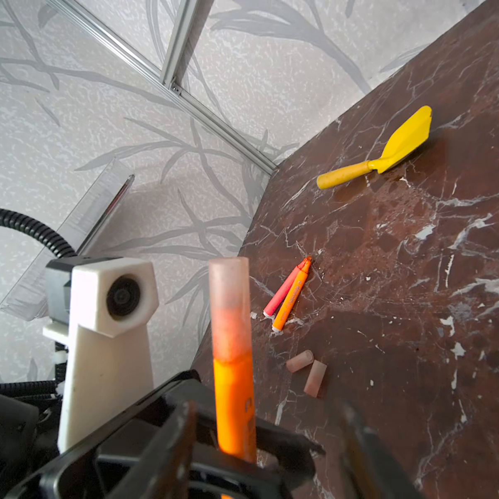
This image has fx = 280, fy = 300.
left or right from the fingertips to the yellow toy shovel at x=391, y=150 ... right
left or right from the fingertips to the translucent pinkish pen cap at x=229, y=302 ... left
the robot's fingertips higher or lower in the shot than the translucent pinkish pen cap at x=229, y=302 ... lower
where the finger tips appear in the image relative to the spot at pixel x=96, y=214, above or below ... below
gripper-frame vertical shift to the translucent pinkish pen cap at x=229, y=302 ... up by 28 mm
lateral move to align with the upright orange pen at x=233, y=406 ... left by 9 mm
